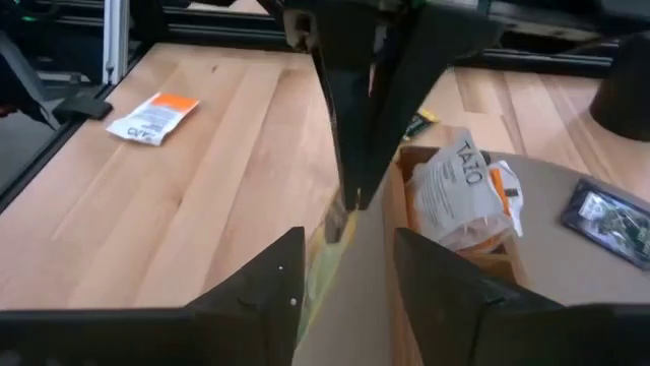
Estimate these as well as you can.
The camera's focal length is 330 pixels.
Q: How far is point (249, 124) from me, looking through this camera?
(a) 8.3 in
(b) 14.3 in
A: b
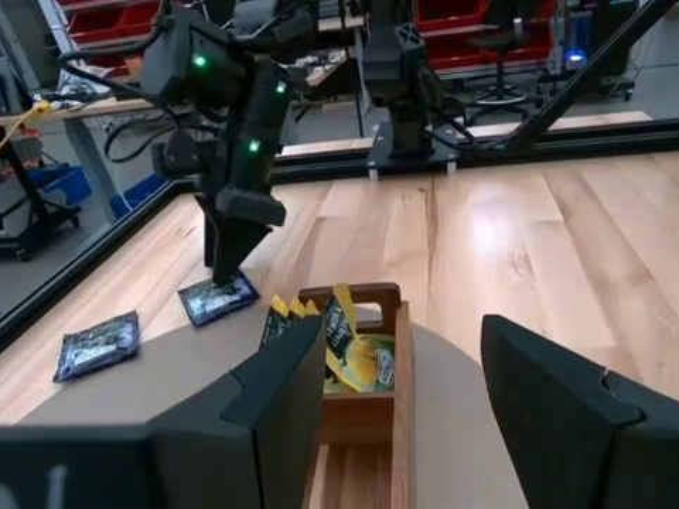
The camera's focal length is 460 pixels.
Q: How far is point (535, 50) from me, looking through this camera?
(a) 227.2 in
(b) 70.6 in
(c) 126.6 in
A: c
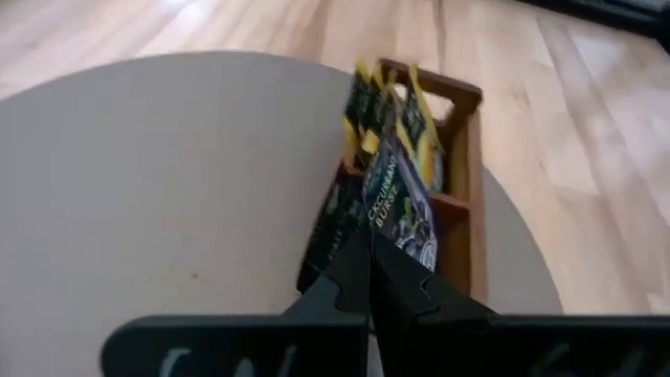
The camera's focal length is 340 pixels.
Q: How far is point (149, 329) from me, looking through this camera?
(a) 0.6 in
(b) 3.0 in
(c) 1.4 in
A: c
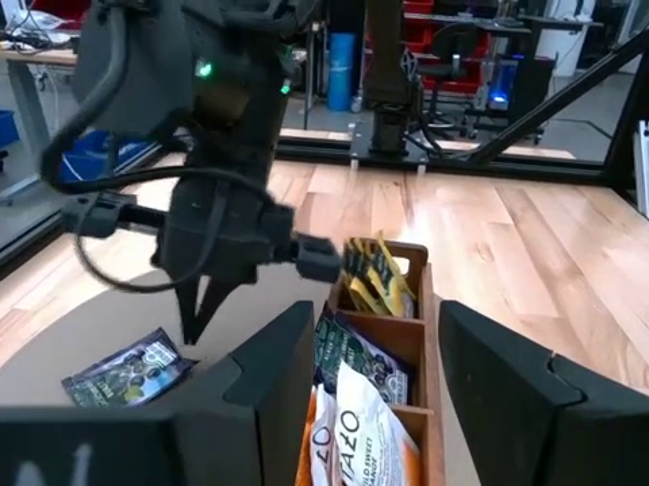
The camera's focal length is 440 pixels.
Q: How far is point (8, 164) from me, looking through this camera?
(a) 25.3 in
(b) 111.6 in
(c) 68.1 in
(d) 41.5 in
A: b
